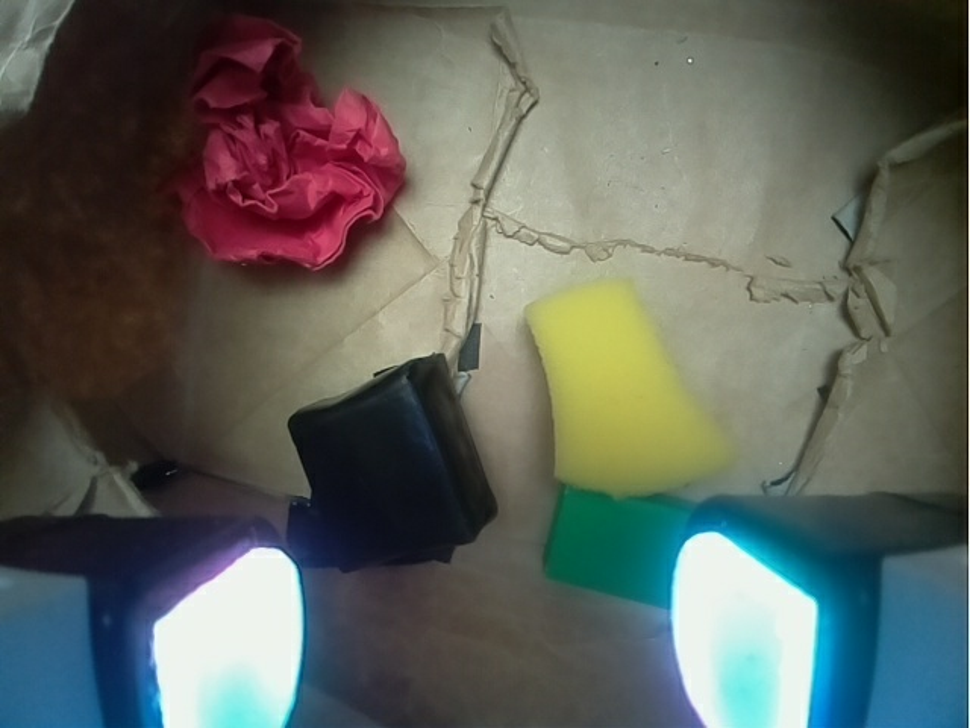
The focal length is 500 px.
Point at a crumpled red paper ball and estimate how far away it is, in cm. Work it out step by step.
Position in the image: (285, 147)
Edges: (192, 93), (351, 229)
Apparent size = sqrt((351 - 192)^2 + (229 - 93)^2) = 209 px
True size: about 4.7 cm
Depth = focal length * true size / apparent size = 500 * 4.7 / 209 = 11.2 cm
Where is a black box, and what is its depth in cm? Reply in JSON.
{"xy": [391, 463], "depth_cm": 12.7}
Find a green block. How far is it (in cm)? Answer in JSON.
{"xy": [620, 548], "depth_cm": 13.6}
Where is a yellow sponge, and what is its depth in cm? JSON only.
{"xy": [622, 389], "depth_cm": 12.3}
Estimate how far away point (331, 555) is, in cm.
13.9
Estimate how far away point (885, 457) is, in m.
0.134
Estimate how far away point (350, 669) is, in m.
0.166
